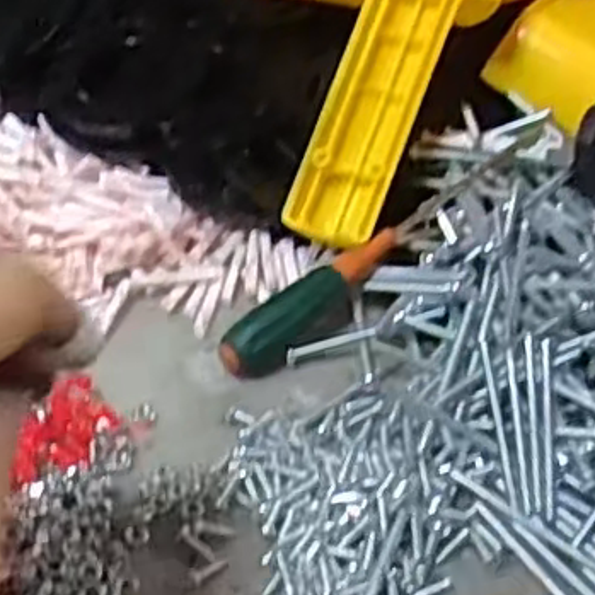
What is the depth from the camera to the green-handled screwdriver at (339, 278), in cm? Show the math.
Edges: (218, 354), (532, 143)
Real span across the view ≈ 13.6 cm
Apparent span = √((532 − 218)² + (354 − 143)²) = 378 px
Focal length ≈ 990 px
Depth = focal length × real span ÷ apparent span = 990 × 13.6 ÷ 378 = 35.6 cm
